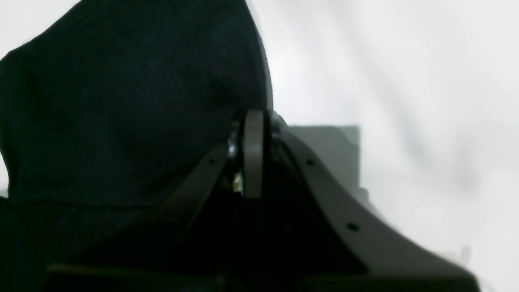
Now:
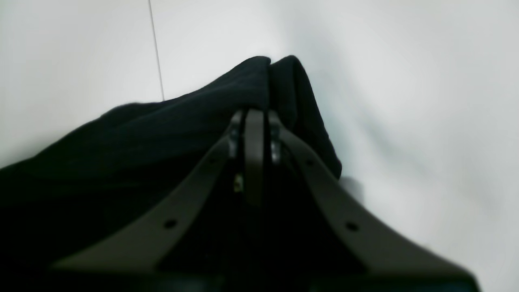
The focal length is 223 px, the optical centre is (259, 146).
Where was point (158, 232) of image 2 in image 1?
on the gripper
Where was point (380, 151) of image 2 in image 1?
out of view
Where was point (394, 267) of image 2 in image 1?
on the gripper
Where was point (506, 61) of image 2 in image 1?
out of view
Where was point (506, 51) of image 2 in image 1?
out of view
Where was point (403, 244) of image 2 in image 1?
on the gripper
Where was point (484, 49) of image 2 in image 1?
out of view
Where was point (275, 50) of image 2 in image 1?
hidden
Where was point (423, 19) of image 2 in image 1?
out of view
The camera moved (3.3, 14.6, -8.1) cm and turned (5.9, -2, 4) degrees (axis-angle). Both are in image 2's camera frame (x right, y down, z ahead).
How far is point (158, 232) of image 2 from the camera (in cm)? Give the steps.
Same point in image 1: it moves with the camera, so can't triangulate
Depth by eye ≈ 5.4 cm
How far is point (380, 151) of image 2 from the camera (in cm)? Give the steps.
Same point in image 1: out of view, so can't triangulate
Depth by eye ≈ 18.2 cm
